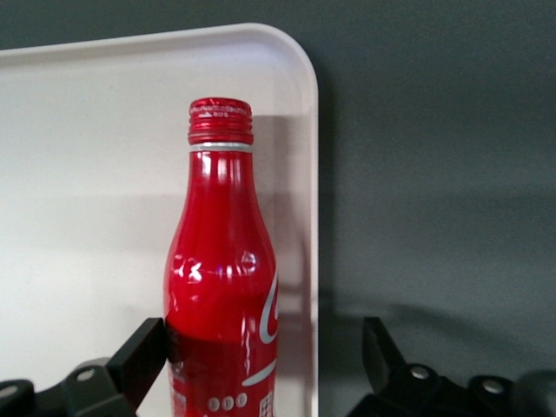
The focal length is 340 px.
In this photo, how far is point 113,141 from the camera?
190 millimetres

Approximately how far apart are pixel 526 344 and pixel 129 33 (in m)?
0.259

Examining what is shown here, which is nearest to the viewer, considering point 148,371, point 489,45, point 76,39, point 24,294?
point 148,371

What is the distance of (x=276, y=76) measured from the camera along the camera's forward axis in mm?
169

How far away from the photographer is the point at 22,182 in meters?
0.205

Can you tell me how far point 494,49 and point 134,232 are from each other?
0.674 feet

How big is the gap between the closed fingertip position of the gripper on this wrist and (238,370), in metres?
0.027

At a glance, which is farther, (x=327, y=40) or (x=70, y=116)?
(x=70, y=116)

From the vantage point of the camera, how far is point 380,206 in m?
0.166

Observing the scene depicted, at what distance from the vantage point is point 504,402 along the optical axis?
8.3cm

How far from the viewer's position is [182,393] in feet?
0.443

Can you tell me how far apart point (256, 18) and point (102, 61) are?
9.1 centimetres

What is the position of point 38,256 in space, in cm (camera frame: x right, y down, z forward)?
(-15.2, 3.0, 20.7)

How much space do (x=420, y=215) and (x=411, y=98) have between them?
5.6 cm

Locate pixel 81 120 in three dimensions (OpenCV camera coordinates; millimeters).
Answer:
(-117, -52, 193)

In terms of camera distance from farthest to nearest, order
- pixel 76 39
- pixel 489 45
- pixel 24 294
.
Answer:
pixel 24 294 → pixel 76 39 → pixel 489 45

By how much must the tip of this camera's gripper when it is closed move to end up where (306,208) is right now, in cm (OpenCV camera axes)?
(2.2, -5.3, 1.7)

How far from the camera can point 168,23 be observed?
17.9 centimetres

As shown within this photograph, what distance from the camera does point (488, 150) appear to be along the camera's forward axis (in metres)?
0.154

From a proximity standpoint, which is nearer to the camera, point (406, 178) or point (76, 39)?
point (406, 178)

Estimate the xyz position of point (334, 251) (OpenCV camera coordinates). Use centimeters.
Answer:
(2.7, 2.2, 17.2)

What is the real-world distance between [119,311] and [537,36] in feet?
0.842

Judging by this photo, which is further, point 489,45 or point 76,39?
point 76,39

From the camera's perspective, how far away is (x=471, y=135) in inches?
6.11

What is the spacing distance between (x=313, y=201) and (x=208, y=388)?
3.71 inches

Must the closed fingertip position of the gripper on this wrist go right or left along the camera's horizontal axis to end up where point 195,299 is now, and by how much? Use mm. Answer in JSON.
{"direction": "left", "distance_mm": 24}

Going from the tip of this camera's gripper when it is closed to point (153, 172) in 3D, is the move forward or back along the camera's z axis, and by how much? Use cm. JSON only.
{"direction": "forward", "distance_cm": 3.2}
